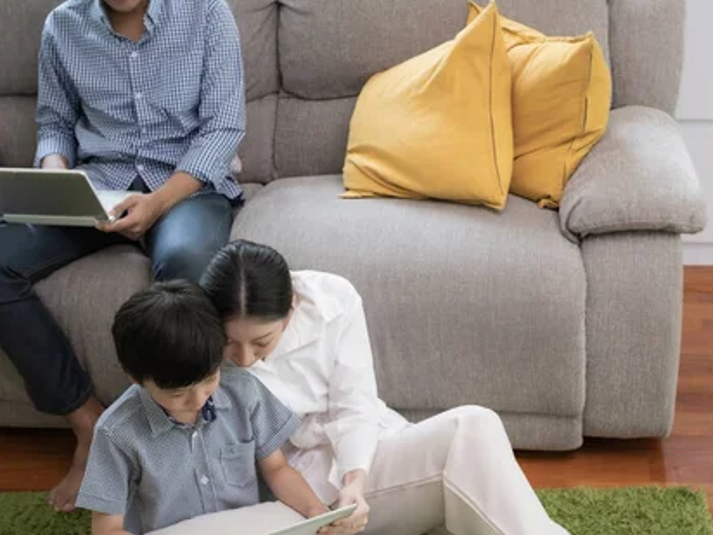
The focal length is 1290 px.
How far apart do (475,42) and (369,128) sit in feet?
0.97

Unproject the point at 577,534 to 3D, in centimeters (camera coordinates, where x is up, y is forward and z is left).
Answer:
(-48, 235, -40)

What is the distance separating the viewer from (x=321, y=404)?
2204mm

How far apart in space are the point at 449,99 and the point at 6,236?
37.0 inches

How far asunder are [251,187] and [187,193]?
34cm

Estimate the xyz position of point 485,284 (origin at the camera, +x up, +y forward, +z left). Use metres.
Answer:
(-0.03, 2.44, -0.24)

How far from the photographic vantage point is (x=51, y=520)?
248cm

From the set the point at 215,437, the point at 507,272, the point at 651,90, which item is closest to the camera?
the point at 215,437

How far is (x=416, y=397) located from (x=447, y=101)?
24.5 inches

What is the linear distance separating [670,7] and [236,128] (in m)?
1.01

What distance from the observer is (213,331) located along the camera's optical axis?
5.98 ft

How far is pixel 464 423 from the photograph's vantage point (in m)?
2.11

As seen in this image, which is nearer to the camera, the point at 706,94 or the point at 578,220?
the point at 578,220

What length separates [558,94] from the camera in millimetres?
2650

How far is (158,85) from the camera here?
270 centimetres

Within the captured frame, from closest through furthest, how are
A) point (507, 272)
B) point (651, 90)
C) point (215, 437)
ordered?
point (215, 437), point (507, 272), point (651, 90)

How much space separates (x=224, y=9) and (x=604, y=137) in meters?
0.84

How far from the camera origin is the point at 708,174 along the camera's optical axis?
129 inches

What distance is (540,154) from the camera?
2.69 meters

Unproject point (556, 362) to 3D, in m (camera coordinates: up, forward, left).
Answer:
(-0.18, 2.46, -0.38)

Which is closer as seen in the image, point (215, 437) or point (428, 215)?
point (215, 437)

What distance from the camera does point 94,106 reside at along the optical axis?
2.75 meters

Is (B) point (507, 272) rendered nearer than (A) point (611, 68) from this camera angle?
Yes
